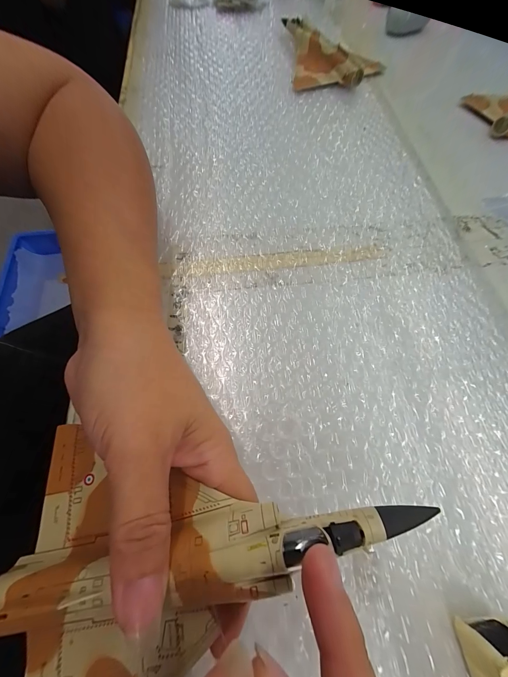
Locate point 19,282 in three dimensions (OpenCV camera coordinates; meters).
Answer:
(-0.664, -0.159, 0.712)

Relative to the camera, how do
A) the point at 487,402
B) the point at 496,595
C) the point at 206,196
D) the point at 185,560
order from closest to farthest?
1. the point at 185,560
2. the point at 496,595
3. the point at 487,402
4. the point at 206,196

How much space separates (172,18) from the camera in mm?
400

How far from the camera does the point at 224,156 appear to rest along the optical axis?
0.239m

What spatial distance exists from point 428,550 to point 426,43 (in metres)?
0.660

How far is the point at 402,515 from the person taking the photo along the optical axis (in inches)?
3.87

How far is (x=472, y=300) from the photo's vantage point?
0.176 metres

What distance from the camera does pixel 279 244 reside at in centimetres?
19.8

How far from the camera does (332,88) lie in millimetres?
287

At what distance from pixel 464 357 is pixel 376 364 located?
0.186ft

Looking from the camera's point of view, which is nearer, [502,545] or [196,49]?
[502,545]

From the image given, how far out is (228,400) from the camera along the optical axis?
152 millimetres

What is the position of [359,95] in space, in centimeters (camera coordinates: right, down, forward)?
(11.6, -26.7, 27.6)

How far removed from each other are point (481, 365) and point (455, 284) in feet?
0.199

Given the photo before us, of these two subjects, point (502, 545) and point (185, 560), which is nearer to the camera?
point (185, 560)

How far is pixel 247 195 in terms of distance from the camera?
219mm

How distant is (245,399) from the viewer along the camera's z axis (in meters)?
0.153

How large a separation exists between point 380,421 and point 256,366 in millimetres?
79

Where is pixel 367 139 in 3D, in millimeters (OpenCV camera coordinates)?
(113, -199, 251)

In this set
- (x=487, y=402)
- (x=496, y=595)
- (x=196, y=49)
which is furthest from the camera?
(x=196, y=49)

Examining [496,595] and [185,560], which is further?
[496,595]

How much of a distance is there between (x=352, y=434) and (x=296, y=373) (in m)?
0.047

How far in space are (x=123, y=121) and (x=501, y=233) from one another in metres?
0.307
